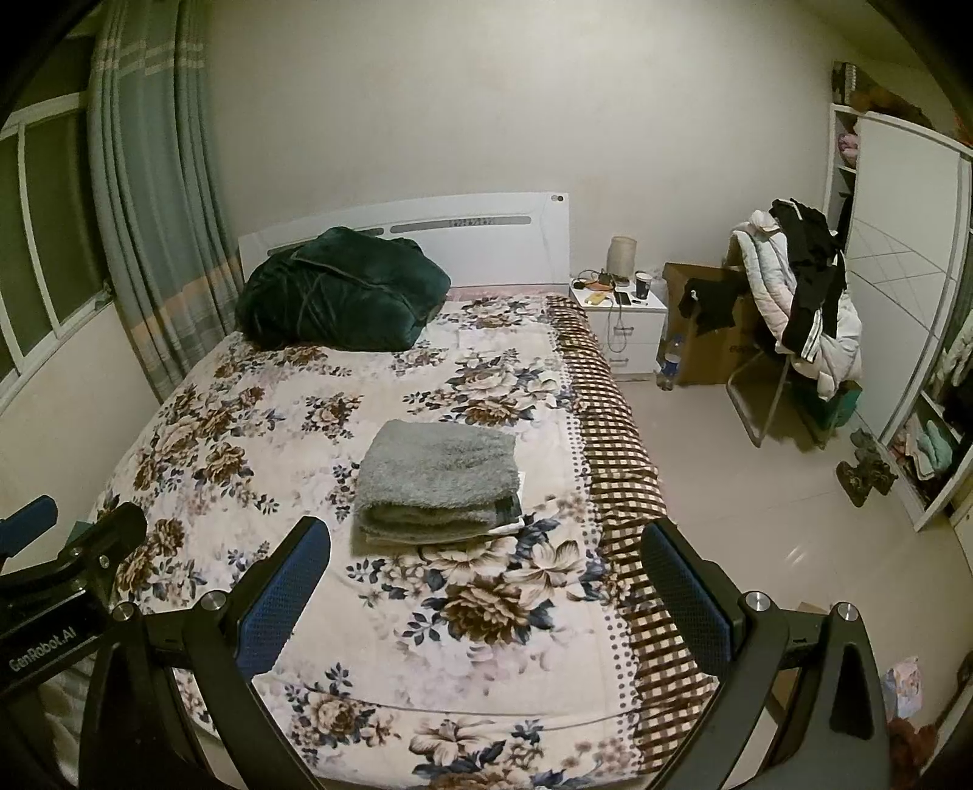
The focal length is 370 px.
Prompt: For a grab at the centre of this view, which way should the robot correct to get the brown cardboard box at pixel 714,355, left or right?
Response: Right.

Prompt: Which side of the image centre is crowded by the brown cardboard box at pixel 714,355, left or right?
Response: Right.

